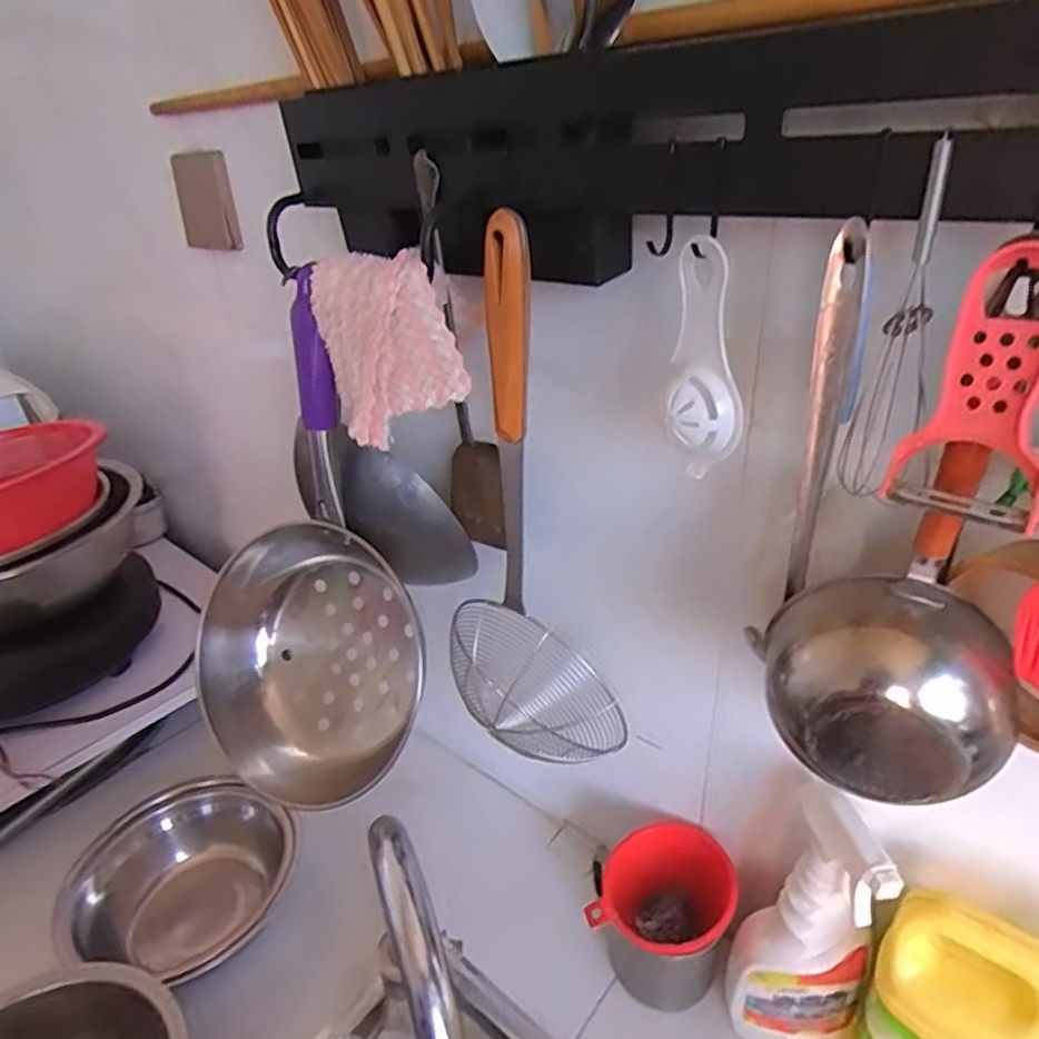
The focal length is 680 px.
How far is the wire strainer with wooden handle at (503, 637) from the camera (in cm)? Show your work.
Edge pixels: (492, 216), (599, 759)
Real size ~ 38.2 cm
Apparent size = sqrt((599 - 492)**2 + (759 - 216)**2) = 553 px
Depth = focal length * real size / apparent size = 680 * 38.2 / 553 = 47.0 cm
